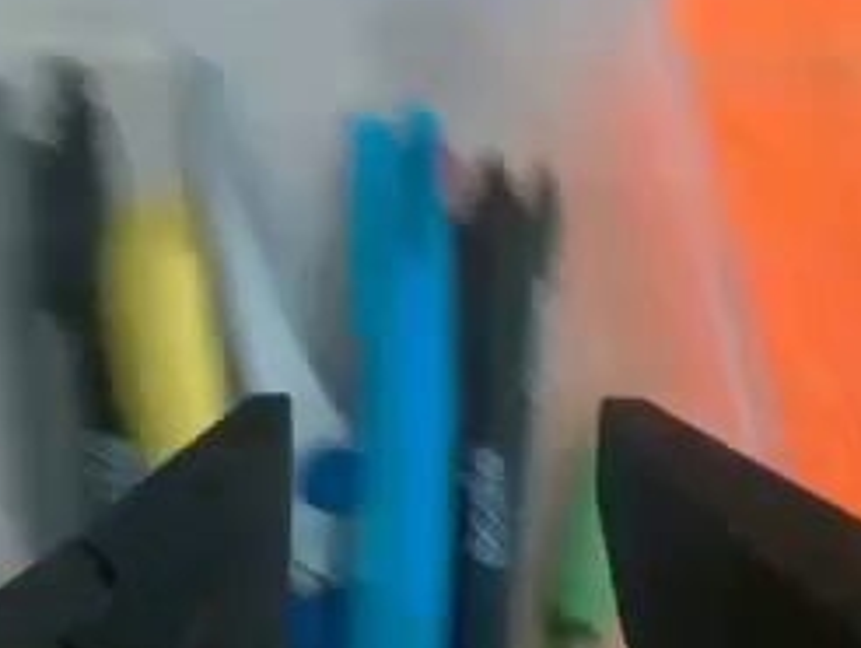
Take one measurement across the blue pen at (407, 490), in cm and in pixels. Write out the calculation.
Physical size ~ 1.4 cm
Edge pixels: (363, 489), (454, 493)
Size in the image = sqrt((454 - 363)**2 + (493 - 489)**2) = 91 px
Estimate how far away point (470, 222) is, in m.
0.20
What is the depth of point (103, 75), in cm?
19.9
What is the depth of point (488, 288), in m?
0.20
